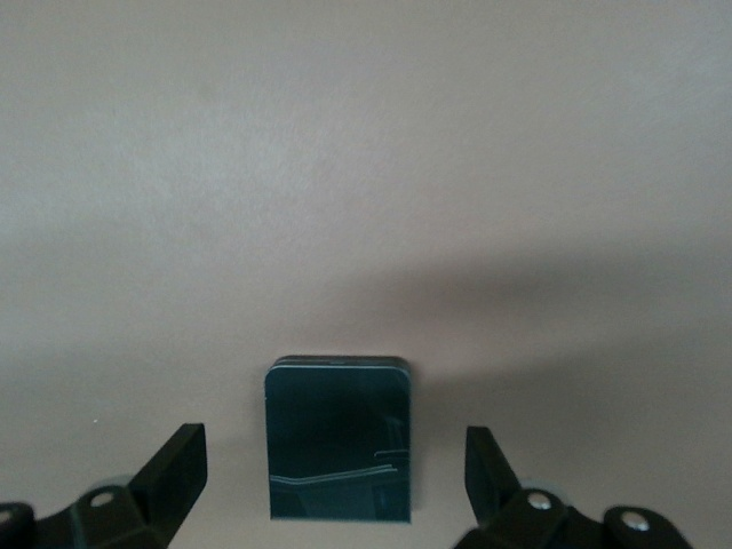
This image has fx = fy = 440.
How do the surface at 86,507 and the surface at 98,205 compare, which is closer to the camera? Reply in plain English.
Checking the surface at 86,507 against the surface at 98,205, the one with less depth is the surface at 86,507.

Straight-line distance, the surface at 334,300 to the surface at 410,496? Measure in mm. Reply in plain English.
The surface at 334,300 and the surface at 410,496 sit about 104 millimeters from each other.

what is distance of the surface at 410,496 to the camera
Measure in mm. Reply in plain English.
The surface at 410,496 sits 217 millimeters from the camera.

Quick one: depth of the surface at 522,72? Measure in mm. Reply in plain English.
From the look of it, the surface at 522,72 is 208 millimeters from the camera.

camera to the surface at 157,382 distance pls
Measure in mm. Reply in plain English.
The surface at 157,382 has a depth from the camera of 235 millimeters.

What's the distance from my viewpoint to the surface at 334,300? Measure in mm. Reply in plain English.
Seen from the camera, the surface at 334,300 lies at a depth of 225 millimeters.

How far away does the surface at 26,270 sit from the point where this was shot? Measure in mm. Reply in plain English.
Looking through the camera, the surface at 26,270 is about 233 millimeters away.

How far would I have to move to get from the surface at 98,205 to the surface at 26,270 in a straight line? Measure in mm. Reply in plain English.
Straight-line distance, the surface at 98,205 to the surface at 26,270: 54 millimeters.

